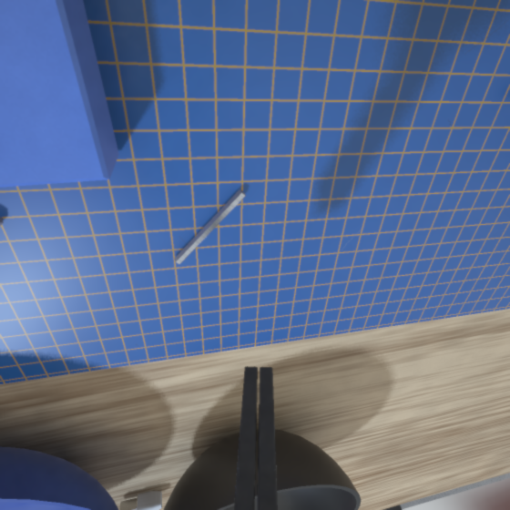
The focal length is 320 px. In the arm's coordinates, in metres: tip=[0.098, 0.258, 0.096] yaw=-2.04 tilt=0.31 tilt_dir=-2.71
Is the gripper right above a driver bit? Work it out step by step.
Driver bit: at (210, 226)
Going straight down, the gripper lands at: (234, 288)
Gap right in the picture: about -0.008 m
Gap up in the picture: about 0.036 m
Picture right, in the arm's axes = (cos(yaw), sin(yaw)) = (cos(-2.04), sin(-2.04)) = (-0.452, -0.892)
Picture up, in the arm's axes = (-sin(yaw), cos(yaw)) = (0.892, -0.452)
Move = gap right * picture right + gap up * picture up = -0.008 * (-0.452, -0.892) + 0.036 * (0.892, -0.452) = (0.036, -0.009) m
New position = tip + move = (0.098, 0.258) + (0.036, -0.009) = (0.134, 0.249) m
Distance to move = sqrt(0.036^2 + (-0.009)^2) = 0.037 m
Lined up (within 0.02 m)? 0.037 >= 0.02, so no
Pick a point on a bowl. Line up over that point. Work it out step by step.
Bowl: at (292, 470)
Going straight down, the gripper lands at: (234, 288)
Gap right in the picture: about 0.023 m
Gap up in the picture: about -0.100 m
Picture right, in the arm's axes = (cos(yaw), sin(yaw)) = (cos(-2.04), sin(-2.04)) = (-0.452, -0.892)
Picture up, in the arm's axes = (-sin(yaw), cos(yaw)) = (0.892, -0.452)
Move = gap right * picture right + gap up * picture up = 0.023 * (-0.452, -0.892) + (-0.100) * (0.892, -0.452) = (-0.100, 0.025) m
New position = tip + move = (0.098, 0.258) + (-0.100, 0.025) = (-0.002, 0.283) m
Distance to move = sqrt((-0.100)^2 + 0.025^2) = 0.103 m
Already lined up (within 0.02 m)? 0.103 >= 0.02, so no
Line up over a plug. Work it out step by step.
Plug: at (144, 502)
Going straight down, the gripper lands at: (234, 288)
Gap right in the picture: about -0.073 m
Gap up in the picture: about -0.190 m
Picture right, in the arm's axes = (cos(yaw), sin(yaw)) = (cos(-2.04), sin(-2.04)) = (-0.452, -0.892)
Picture up, in the arm's axes = (-sin(yaw), cos(yaw)) = (0.892, -0.452)
Move = gap right * picture right + gap up * picture up = -0.073 * (-0.452, -0.892) + (-0.190) * (0.892, -0.452) = (-0.136, 0.151) m
New position = tip + move = (0.098, 0.258) + (-0.136, 0.151) = (-0.038, 0.409) m
Distance to move = sqrt((-0.136)^2 + 0.151^2) = 0.203 m
Already lined up (within 0.02 m)? 0.203 >= 0.02, so no
